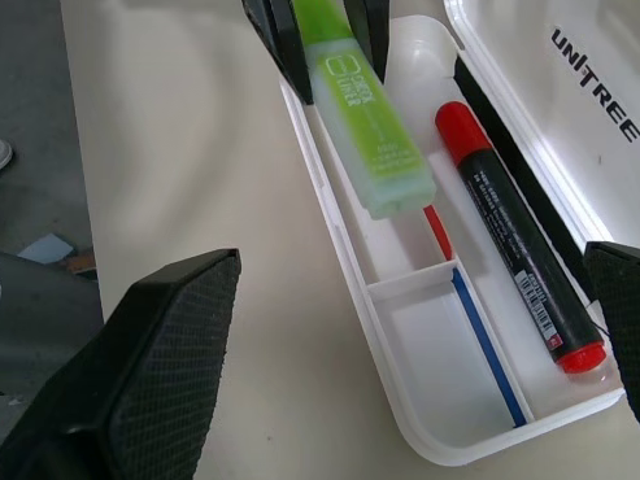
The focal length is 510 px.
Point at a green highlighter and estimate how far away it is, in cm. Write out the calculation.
Pixel: (387, 169)
Edge pixels: (322, 117), (382, 89)
Apparent span = √((382 - 322)² + (117 - 89)²) = 66 px
Actual span ≈ 2.3 cm
Distance = focal length · actual span / apparent span = 510 · 2.3 / 66 = 17.8 cm
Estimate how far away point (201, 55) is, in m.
0.271
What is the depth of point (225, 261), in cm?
9.6
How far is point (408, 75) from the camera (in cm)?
26.2
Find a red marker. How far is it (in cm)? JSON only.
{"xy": [564, 323], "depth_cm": 17.9}
